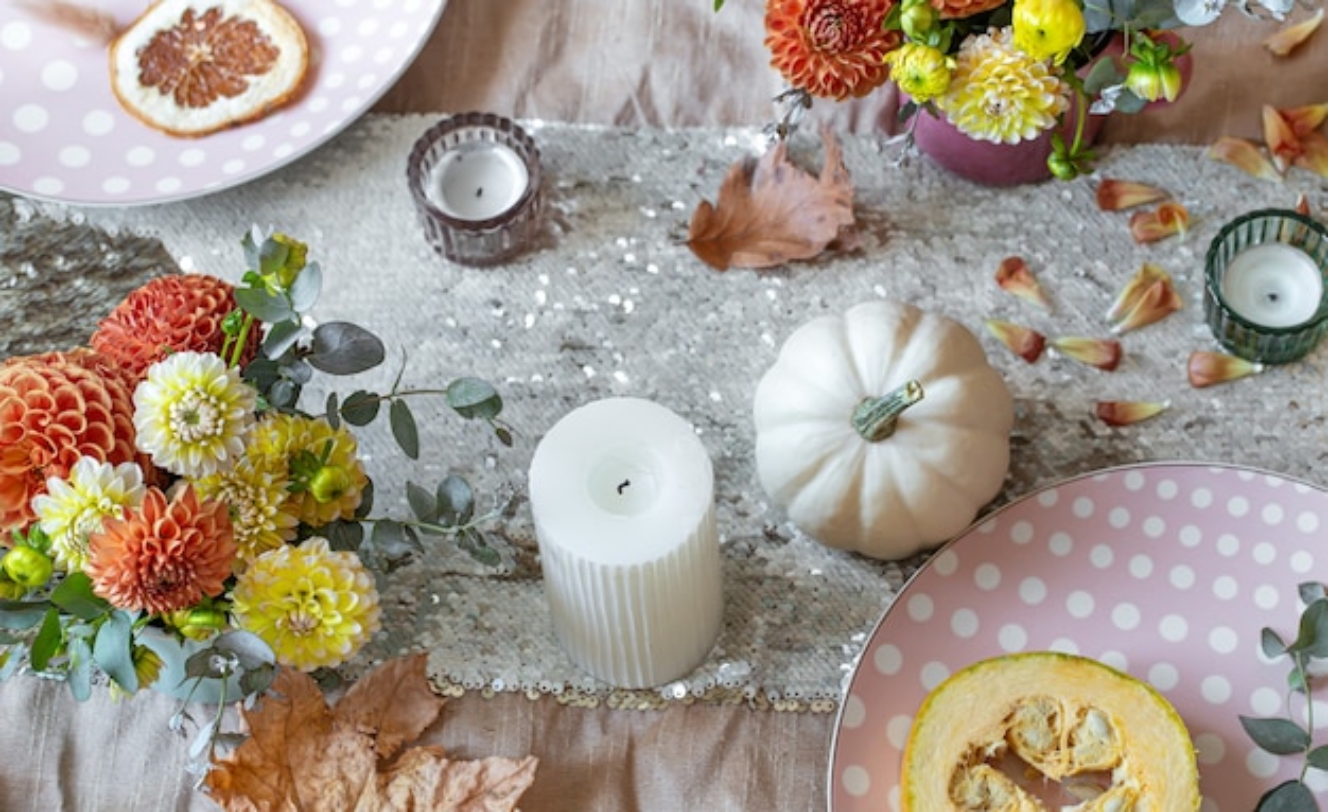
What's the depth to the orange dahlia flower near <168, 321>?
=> ~0.925 m.
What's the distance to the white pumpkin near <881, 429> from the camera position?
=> ~0.974 m.
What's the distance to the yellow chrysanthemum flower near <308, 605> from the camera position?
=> ~0.918 m.
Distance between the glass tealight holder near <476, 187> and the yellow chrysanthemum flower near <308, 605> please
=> ~0.219 m.
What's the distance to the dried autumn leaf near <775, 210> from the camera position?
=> ~1.068 m.
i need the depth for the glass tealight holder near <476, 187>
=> ~1.068 m.
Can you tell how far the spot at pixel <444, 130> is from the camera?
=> ~1.065 m.
